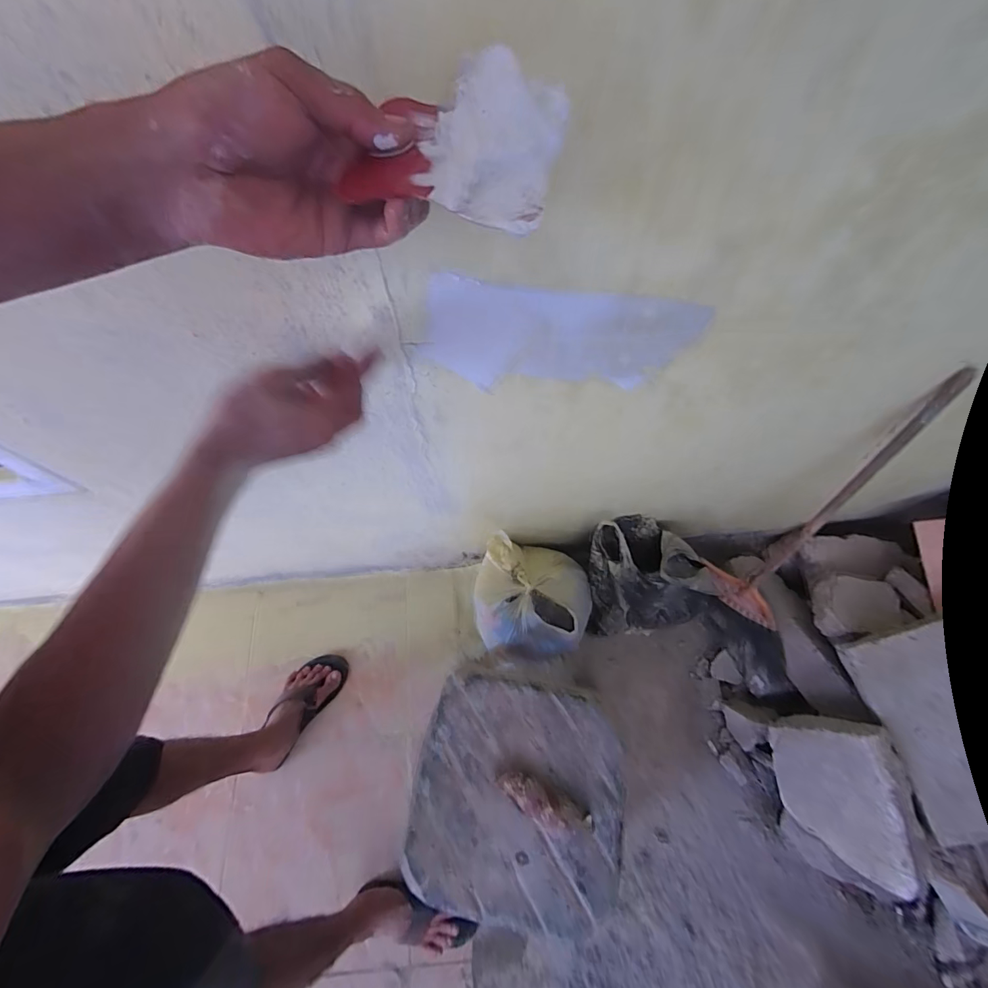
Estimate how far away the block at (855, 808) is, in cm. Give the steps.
Edges: (861, 722), (897, 899)
Actual size ≈ 34.5 cm
Size in the image = √((897 − 861)² + (899 − 722)²) = 181 px
Focal length ≈ 440 px
Distance from the camera = focal length × actual size ÷ size in the image = 440 × 34.5 ÷ 181 = 83.9 cm
